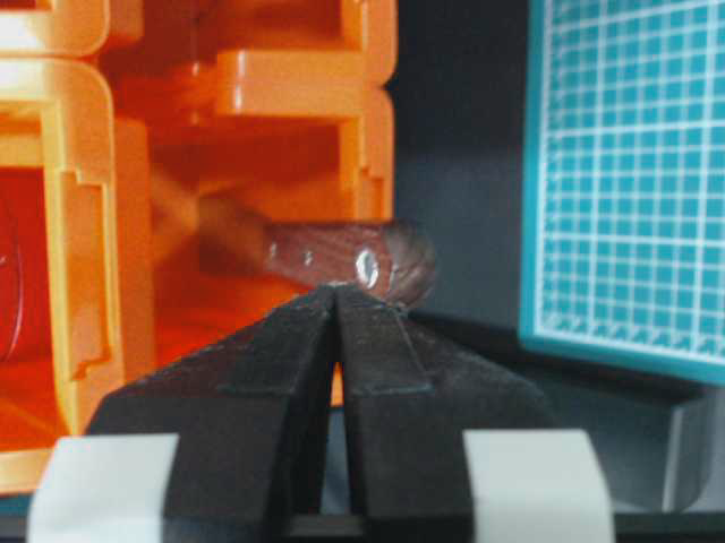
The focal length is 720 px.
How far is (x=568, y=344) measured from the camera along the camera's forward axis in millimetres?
390

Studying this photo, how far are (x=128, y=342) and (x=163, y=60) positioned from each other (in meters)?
0.196

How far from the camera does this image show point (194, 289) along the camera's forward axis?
37.5cm

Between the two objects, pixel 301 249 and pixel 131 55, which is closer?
pixel 301 249

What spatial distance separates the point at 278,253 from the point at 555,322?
0.188 meters

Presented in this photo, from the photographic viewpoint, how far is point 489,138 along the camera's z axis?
16.26 inches

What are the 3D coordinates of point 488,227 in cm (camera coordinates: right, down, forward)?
(8.1, -2.3, 42.0)

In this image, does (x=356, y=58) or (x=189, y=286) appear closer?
(x=356, y=58)

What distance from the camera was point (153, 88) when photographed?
27.3cm

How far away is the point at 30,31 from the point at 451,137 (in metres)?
0.282

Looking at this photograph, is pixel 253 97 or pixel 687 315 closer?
pixel 253 97

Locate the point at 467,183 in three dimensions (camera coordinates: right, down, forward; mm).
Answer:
(70, -49, 426)

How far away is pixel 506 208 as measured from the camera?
16.19 inches

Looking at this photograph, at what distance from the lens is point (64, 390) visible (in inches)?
8.08

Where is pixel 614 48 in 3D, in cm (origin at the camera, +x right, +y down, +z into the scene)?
(13.2, -10.9, 35.8)

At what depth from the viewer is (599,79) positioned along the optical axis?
366 millimetres

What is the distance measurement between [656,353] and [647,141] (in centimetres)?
10.4

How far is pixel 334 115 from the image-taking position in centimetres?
26.1

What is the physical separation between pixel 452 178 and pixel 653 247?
126mm

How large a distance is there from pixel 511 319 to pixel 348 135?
190 millimetres

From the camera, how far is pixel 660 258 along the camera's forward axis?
34.9 cm
